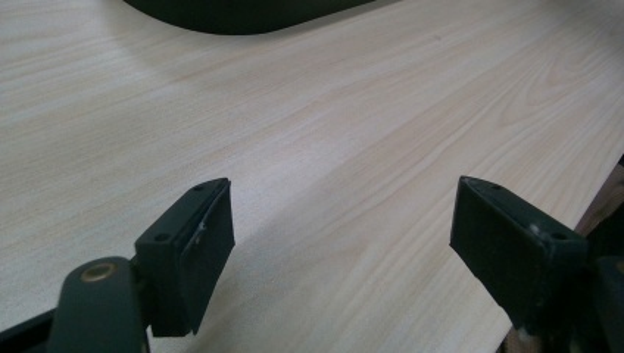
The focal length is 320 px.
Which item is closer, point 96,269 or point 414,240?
point 96,269

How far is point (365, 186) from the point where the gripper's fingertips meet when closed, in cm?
5.1

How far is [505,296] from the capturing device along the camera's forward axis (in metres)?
0.077

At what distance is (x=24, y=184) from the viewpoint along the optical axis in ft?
0.400

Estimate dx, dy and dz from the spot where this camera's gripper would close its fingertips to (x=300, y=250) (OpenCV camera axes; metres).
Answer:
(-0.014, 0.024, 0.024)

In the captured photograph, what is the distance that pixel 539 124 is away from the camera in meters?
0.221

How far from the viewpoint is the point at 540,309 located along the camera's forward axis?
68 millimetres

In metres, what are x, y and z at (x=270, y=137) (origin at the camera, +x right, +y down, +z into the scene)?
(-0.021, -0.020, 0.160)

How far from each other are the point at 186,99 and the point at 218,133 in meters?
0.025

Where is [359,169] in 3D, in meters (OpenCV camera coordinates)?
(0.024, -0.004, 0.165)

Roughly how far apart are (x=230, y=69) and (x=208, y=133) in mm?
43

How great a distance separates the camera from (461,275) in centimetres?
15.1

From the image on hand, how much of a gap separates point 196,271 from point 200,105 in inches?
4.24

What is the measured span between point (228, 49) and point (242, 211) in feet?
0.320

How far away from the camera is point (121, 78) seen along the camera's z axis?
0.504 feet

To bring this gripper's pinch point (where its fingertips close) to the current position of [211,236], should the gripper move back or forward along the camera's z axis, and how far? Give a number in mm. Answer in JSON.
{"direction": "back", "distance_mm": 34}

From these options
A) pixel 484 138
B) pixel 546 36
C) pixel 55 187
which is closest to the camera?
pixel 55 187

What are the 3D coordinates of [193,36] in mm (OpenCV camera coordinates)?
(-66, -79, 177)

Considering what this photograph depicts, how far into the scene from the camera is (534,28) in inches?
11.19

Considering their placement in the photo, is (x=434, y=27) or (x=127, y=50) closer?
(x=127, y=50)

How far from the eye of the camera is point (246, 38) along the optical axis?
18.7 cm

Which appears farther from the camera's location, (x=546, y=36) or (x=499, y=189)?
(x=546, y=36)

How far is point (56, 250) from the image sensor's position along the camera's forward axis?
11.5 cm

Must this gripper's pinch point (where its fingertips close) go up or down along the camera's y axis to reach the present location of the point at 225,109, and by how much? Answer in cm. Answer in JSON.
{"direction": "up", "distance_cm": 4.1}

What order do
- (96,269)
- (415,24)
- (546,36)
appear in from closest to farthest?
1. (96,269)
2. (415,24)
3. (546,36)

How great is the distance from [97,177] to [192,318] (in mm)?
92
